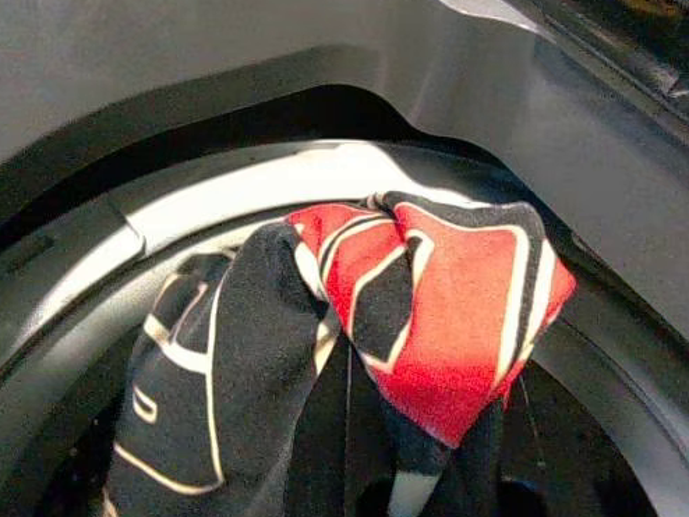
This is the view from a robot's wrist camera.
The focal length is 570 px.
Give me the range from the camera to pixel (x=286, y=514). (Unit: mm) It's about 65 mm away.
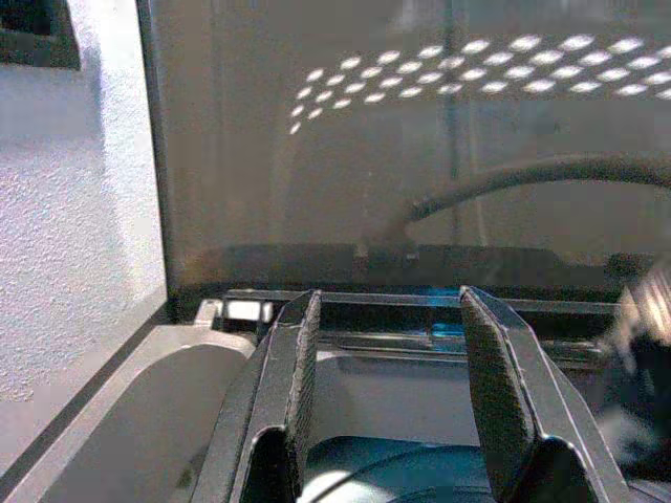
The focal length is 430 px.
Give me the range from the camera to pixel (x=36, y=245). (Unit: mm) It's about 357 mm away.
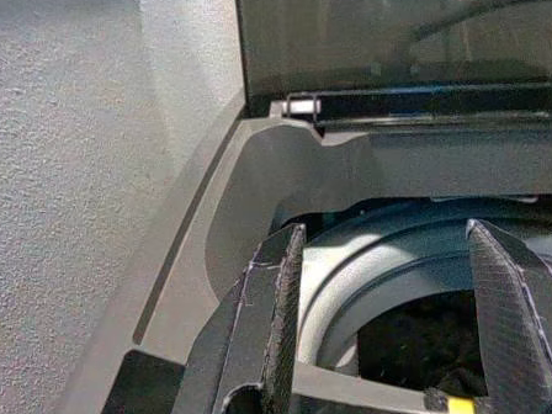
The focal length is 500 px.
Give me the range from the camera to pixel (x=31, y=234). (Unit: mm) It's about 402 mm away.
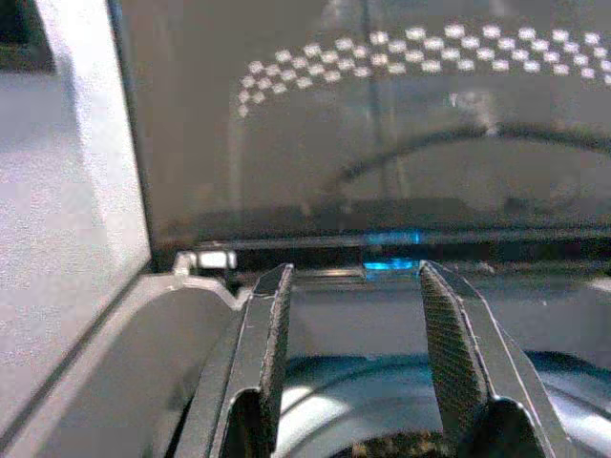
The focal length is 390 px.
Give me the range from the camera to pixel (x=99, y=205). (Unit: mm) It's about 489 mm away.
